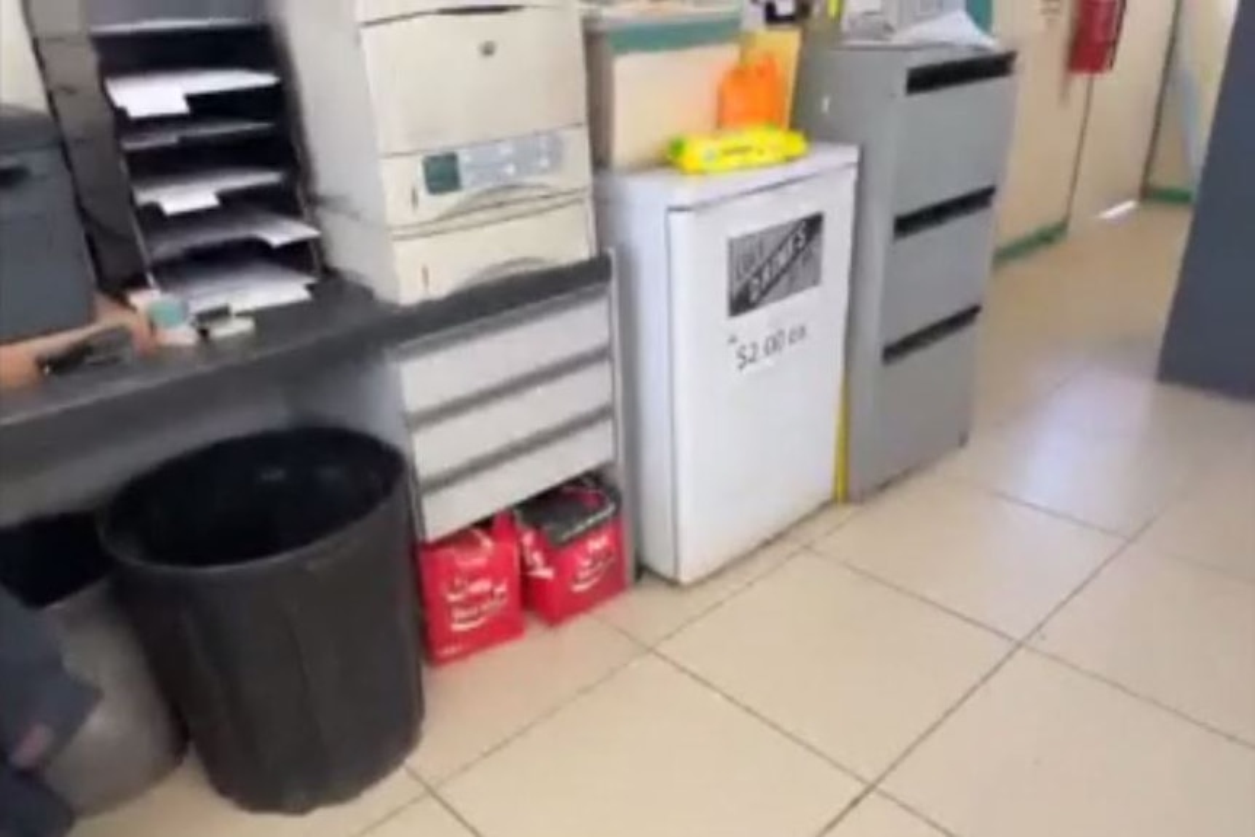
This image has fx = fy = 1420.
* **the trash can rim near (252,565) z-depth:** 2.11 m
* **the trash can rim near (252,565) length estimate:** 0.47 m
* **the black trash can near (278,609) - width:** 0.44 m
